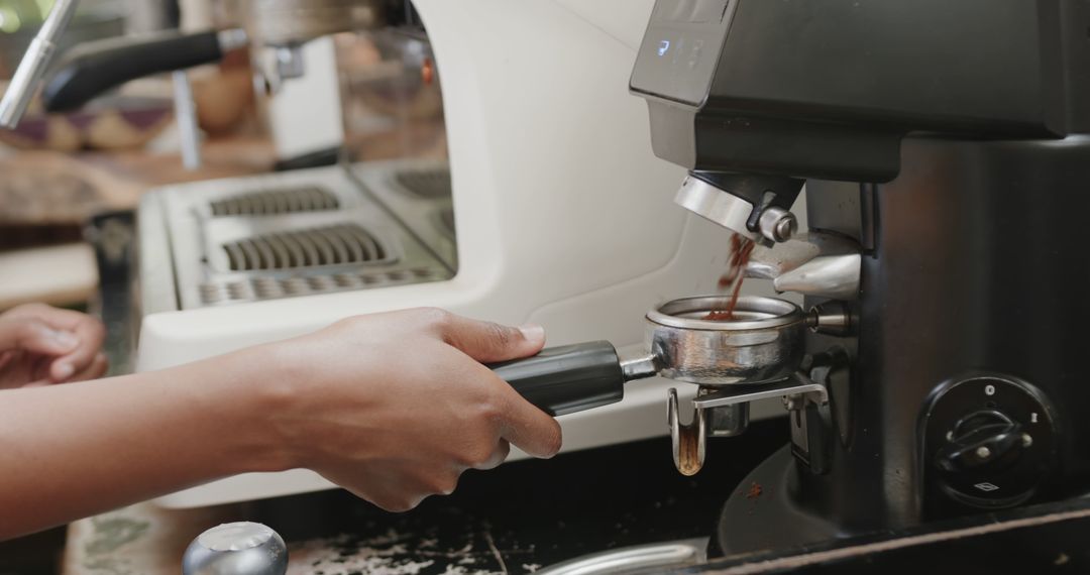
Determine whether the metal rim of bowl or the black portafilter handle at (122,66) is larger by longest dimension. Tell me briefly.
That would be the black portafilter handle.
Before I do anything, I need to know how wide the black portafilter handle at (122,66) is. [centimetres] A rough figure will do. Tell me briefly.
Approximately 3 centimetres.
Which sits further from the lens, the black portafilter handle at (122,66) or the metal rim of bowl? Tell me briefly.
The black portafilter handle is further away.
